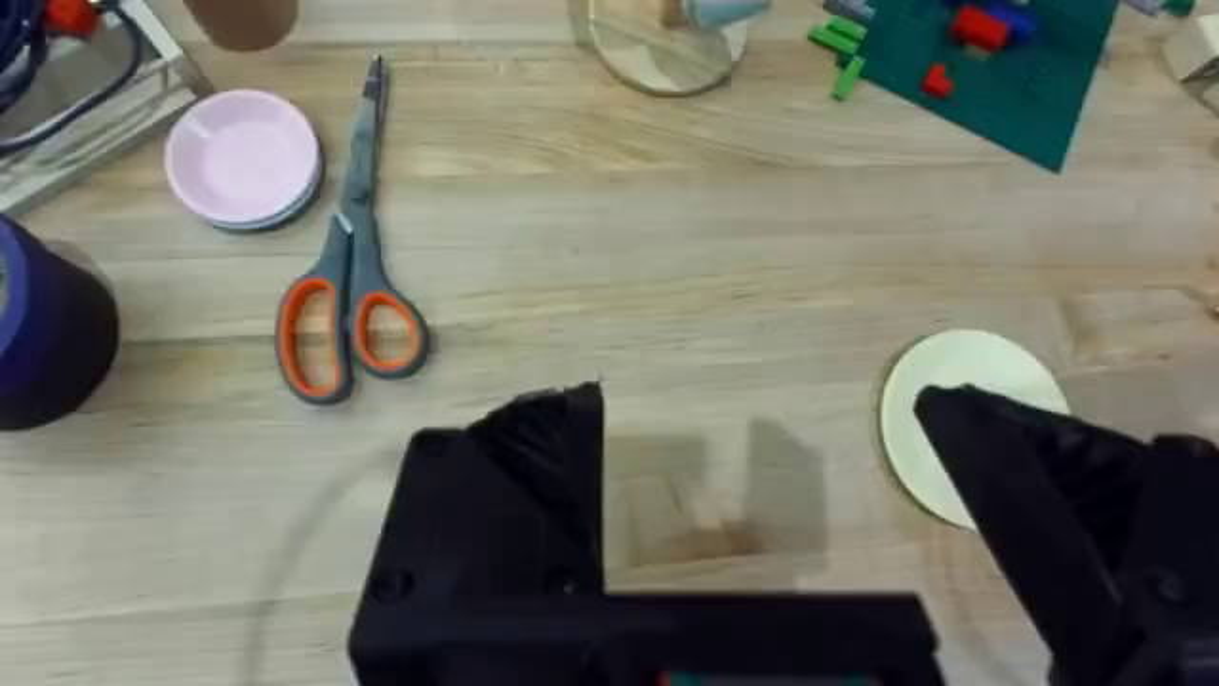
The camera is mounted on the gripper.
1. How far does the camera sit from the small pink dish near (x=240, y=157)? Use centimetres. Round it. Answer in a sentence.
From the lens, the small pink dish near (x=240, y=157) is about 39 centimetres away.
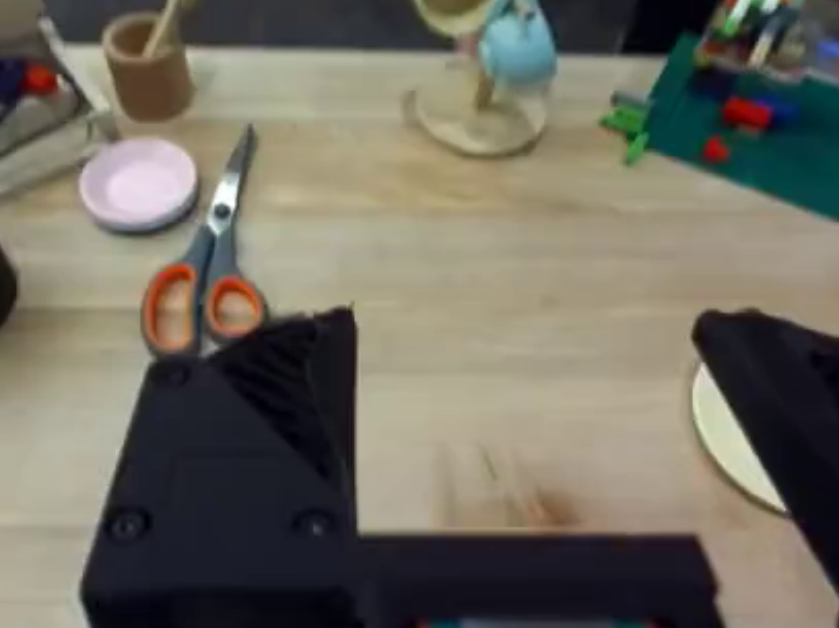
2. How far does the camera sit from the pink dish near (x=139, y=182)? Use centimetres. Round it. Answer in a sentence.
From the lens, the pink dish near (x=139, y=182) is about 53 centimetres away.
